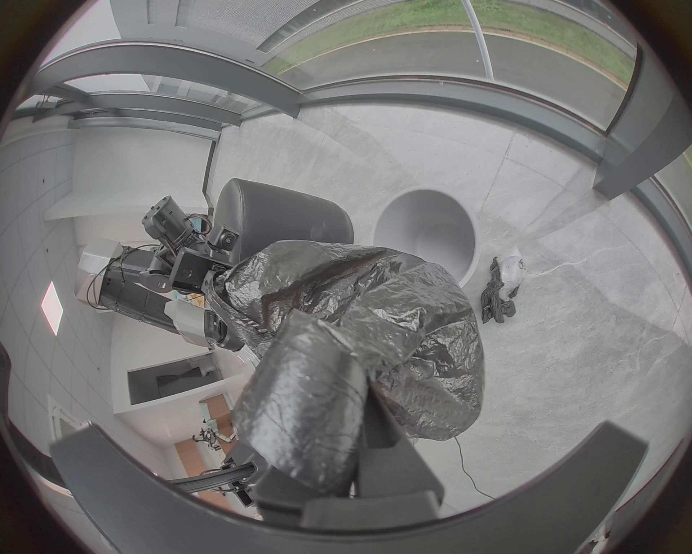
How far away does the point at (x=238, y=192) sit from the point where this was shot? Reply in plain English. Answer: Measured from the camera, the point at (x=238, y=192) is 41.9 centimetres away.
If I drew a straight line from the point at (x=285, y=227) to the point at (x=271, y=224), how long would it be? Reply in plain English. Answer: The point at (x=271, y=224) lies at a distance from the point at (x=285, y=227) of about 4.1 centimetres.
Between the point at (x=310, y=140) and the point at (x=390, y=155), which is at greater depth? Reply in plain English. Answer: Of the point at (x=310, y=140) and the point at (x=390, y=155), the one with the larger depth is the point at (x=310, y=140).
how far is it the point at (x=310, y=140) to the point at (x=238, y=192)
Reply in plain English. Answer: In the real scene, the point at (x=310, y=140) and the point at (x=238, y=192) are separated by 66.7 centimetres, point to point.
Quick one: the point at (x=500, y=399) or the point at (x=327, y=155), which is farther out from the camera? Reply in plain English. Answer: Of the point at (x=327, y=155) and the point at (x=500, y=399), the one with the larger depth is the point at (x=327, y=155).
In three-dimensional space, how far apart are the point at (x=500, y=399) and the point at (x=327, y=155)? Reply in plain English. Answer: Between the point at (x=500, y=399) and the point at (x=327, y=155), the distance is 117.4 centimetres.
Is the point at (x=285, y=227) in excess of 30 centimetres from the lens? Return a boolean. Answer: true
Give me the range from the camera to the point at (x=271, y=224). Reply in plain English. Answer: The point at (x=271, y=224) sits 46.6 centimetres from the camera.
